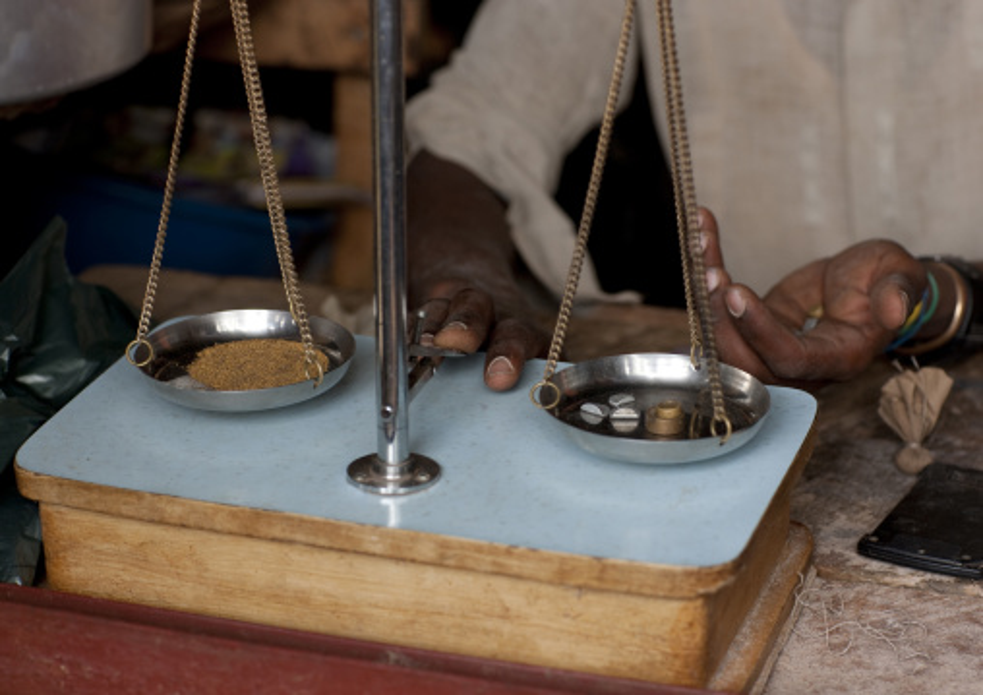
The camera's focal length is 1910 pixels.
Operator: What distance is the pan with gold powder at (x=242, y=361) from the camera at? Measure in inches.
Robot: 27.6 in
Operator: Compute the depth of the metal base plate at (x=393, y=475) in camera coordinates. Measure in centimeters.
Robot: 63.2 cm
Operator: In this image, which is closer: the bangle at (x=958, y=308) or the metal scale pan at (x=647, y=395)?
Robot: The metal scale pan
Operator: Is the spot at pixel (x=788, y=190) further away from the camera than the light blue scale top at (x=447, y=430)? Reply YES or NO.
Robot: YES
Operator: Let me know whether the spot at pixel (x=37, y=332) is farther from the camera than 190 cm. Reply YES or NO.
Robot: NO
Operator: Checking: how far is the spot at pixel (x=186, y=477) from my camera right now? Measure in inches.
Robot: 25.2 in
